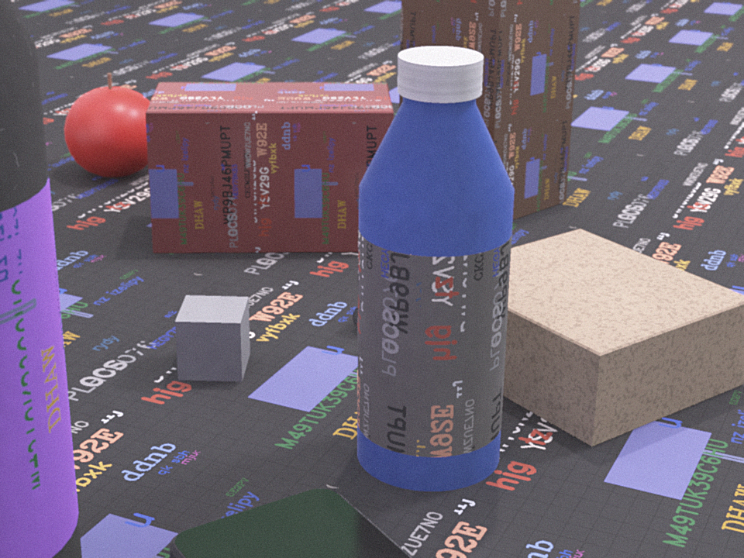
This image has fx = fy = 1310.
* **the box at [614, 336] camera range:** 52.9 cm.
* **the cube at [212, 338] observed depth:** 57.3 cm.
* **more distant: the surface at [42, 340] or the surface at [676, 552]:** The surface at [676, 552].
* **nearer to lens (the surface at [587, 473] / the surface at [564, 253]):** The surface at [587, 473].
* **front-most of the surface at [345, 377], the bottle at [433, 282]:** The bottle at [433, 282].
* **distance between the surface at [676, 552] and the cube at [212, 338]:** 22.0 cm.
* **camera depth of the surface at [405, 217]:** 45.8 cm.
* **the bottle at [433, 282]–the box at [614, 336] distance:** 10.2 cm.
